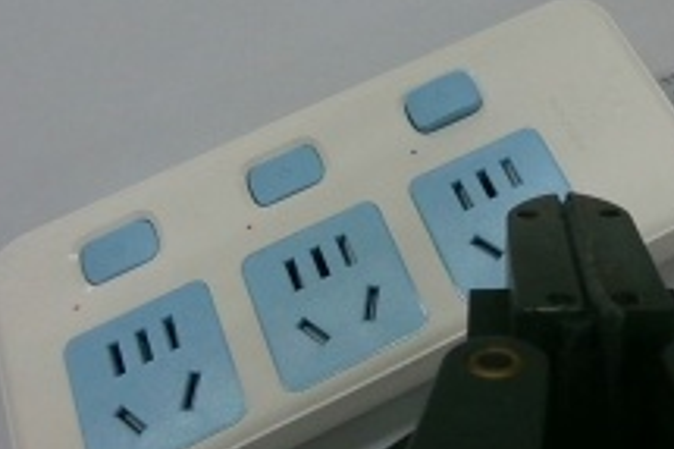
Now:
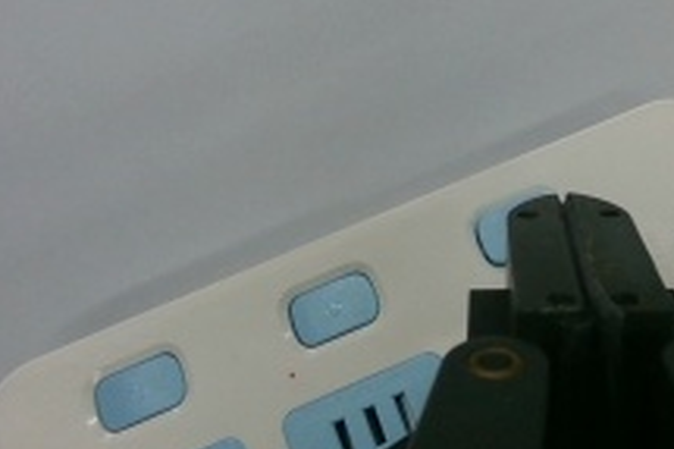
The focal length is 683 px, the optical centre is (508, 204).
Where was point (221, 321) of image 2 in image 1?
[188, 191]
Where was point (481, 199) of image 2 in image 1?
[410, 83]
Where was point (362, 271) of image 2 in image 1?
[308, 144]
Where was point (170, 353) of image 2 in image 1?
[145, 218]
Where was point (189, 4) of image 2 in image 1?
out of view
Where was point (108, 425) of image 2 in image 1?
[90, 279]
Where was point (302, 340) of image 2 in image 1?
[257, 201]
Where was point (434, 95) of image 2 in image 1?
[377, 32]
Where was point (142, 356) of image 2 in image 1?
[120, 223]
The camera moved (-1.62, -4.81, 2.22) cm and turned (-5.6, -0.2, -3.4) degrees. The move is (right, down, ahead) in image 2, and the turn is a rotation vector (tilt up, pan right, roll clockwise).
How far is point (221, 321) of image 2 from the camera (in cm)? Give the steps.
Match in image 1: (188, 191)
Lens distortion: small
With the camera's turn undone = (188, 191) rotated by (5.6, 0.2, 3.4) degrees = (192, 105)
Shift in y = 105 - 321 = -216 px
Pixels from centre = 105 - 204 = -99 px
Depth = (focal length * move down - pixels from centre * move ahead) / shift = (683 * (-4.81) - (-99) * 2.22) / (-216) = (-3285.23 - (-219.78)) / (-216) = -3065.45 / (-216) = 14.2 cm
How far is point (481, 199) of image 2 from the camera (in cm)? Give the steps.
Match in image 1: (410, 83)
Lens distortion: small
With the camera's turn undone = (410, 83) rotated by (5.6, 0.2, 3.4) degrees = (420, 7)
Shift in y = 7 - 199 = -192 px
Pixels from centre = 7 - 204 = -197 px
Depth = (focal length * move down - pixels from centre * move ahead) / shift = (683 * (-4.81) - (-197) * 2.22) / (-192) = (-3285.23 - (-437.34)) / (-192) = -2847.89 / (-192) = 14.8 cm
